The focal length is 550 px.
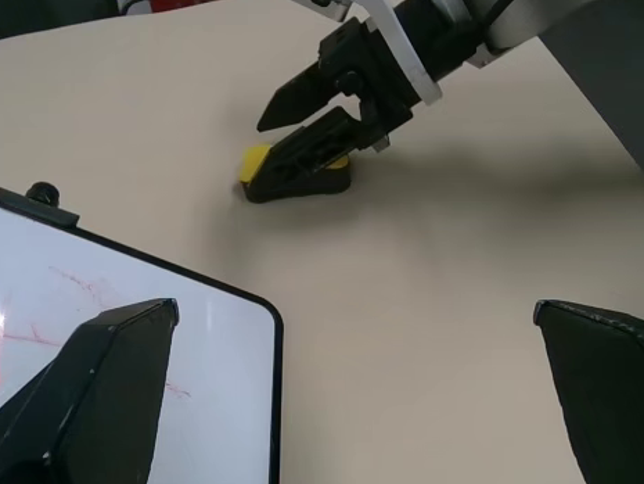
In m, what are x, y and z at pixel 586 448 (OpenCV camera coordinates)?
(0.042, 0.033, 0.085)

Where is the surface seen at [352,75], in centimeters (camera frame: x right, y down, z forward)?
(1.7, -9.5, 32.0)

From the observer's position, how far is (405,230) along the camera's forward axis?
1.131ft

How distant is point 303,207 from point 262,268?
58 mm

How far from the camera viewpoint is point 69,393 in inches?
2.49

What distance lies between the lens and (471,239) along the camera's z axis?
0.33 m

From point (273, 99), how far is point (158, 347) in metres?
0.29

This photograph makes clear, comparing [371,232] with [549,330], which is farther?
[371,232]

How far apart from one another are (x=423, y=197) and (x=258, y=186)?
108 millimetres

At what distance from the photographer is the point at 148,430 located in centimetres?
8.5

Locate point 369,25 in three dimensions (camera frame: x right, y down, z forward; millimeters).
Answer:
(26, -122, 317)

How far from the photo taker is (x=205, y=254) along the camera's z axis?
353 millimetres

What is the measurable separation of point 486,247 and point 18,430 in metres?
0.30

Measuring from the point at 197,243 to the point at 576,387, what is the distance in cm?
30.0

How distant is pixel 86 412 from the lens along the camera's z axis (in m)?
0.06

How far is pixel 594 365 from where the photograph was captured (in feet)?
0.28

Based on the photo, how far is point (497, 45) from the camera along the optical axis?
0.32m

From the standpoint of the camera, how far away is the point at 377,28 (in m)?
0.31

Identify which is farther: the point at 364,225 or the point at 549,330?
the point at 364,225

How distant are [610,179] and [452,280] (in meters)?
0.14
